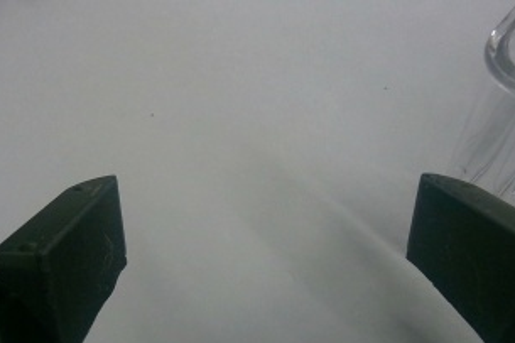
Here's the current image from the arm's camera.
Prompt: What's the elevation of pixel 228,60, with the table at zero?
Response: around 0 mm

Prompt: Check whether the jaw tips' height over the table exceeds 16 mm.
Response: yes

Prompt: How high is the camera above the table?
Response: around 138 mm

